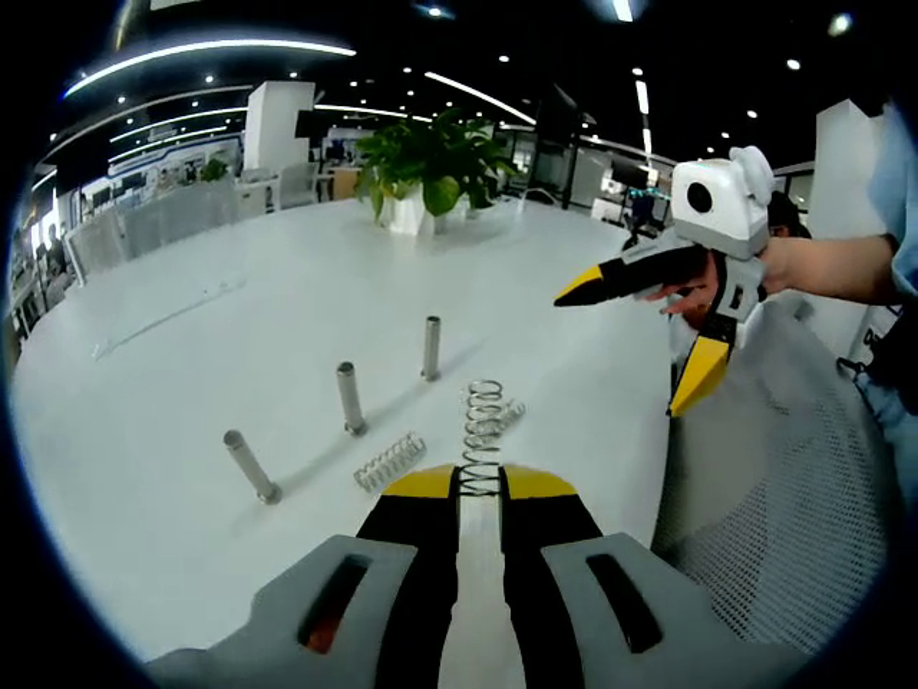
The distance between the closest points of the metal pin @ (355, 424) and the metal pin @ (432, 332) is 7.0 cm.
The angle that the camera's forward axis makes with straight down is 56°.
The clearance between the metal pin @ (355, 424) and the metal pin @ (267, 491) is 6.8 cm.
